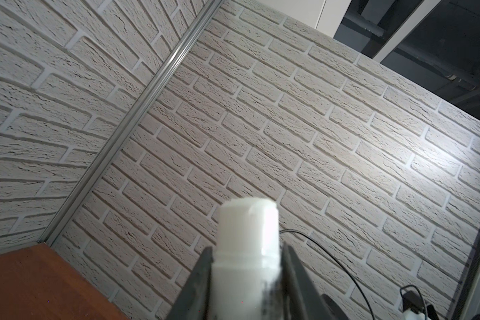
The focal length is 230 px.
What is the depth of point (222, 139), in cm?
69.2
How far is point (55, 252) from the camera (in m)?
0.604
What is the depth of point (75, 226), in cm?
67.0
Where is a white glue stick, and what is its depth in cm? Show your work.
Position in the image: (246, 264)
Edges: (213, 258), (280, 258)
Apparent span = 280 - 213 = 67 px
Physical span: about 2.3 cm
Depth = focal length * physical span / apparent span = 230 * 2.3 / 67 = 7.9 cm
